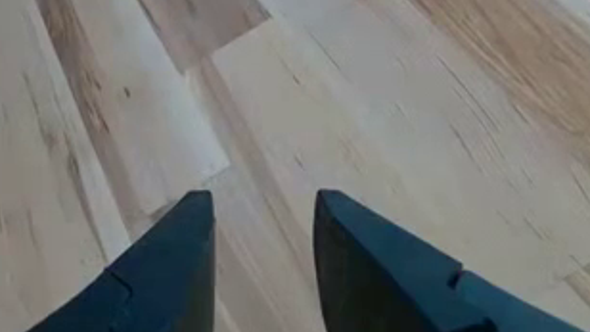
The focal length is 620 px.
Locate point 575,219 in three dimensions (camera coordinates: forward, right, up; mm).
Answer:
(186, 77, -14)

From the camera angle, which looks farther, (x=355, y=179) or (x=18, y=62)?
(x=18, y=62)

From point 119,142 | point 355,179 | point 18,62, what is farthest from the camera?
point 18,62

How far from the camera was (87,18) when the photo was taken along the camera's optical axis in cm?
27.6

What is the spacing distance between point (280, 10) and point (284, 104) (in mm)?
46

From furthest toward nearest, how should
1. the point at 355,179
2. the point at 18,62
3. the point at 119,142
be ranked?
the point at 18,62, the point at 119,142, the point at 355,179

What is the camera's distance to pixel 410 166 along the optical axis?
205 millimetres

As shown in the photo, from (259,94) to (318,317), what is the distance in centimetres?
8.4

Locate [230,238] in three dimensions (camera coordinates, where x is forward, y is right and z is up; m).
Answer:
(0.208, -0.022, -0.024)

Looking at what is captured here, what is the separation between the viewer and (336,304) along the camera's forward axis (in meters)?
0.095

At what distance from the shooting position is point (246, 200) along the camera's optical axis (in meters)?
0.213

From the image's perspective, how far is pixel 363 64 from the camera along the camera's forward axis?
8.94 inches

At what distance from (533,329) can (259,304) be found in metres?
0.136

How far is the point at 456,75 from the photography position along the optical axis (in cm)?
21.6

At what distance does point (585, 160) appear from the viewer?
0.634 feet

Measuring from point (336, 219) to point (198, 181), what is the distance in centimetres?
13.2

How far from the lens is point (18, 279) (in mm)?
220

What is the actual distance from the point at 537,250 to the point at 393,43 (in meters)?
0.086

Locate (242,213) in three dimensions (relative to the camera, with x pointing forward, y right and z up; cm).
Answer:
(21.1, -1.8, -1.6)

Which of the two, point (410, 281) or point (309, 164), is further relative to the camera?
point (309, 164)

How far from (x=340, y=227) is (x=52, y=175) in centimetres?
17.8

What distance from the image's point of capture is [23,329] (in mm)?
210

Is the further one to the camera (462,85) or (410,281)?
(462,85)
